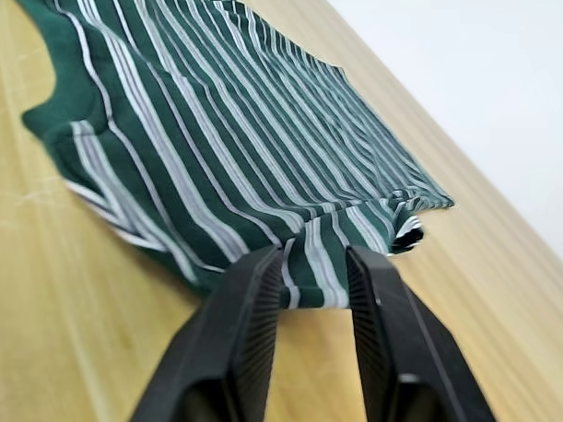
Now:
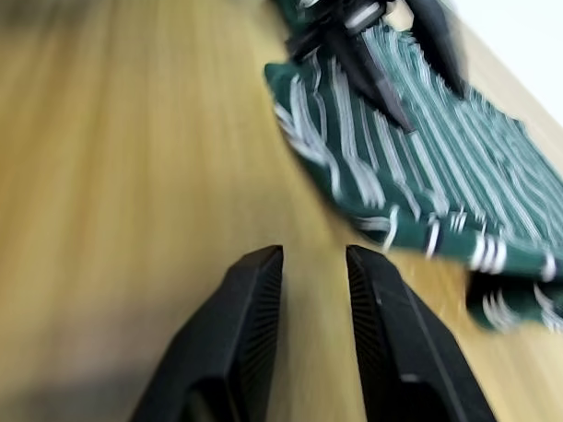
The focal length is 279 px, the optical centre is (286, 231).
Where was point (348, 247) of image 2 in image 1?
on the gripper
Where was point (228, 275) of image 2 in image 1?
on the gripper
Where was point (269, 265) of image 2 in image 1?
on the gripper
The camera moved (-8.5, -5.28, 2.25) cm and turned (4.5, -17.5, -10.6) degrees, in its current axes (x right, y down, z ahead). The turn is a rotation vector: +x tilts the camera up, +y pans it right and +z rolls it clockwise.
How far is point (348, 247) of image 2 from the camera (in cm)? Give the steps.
Match in image 1: it moves with the camera, so can't triangulate
Depth ≈ 9.0 cm
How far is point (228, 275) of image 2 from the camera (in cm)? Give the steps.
Match in image 1: it moves with the camera, so can't triangulate
Depth ≈ 7.5 cm
